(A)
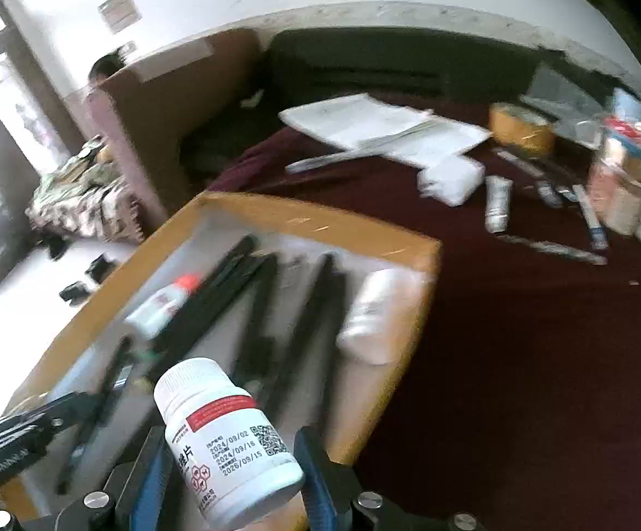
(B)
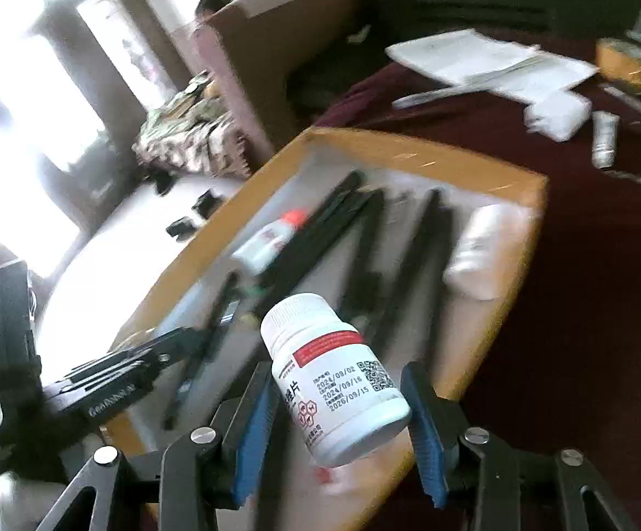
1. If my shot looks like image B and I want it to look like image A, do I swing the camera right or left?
Right.
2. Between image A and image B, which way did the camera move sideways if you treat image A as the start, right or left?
Left.
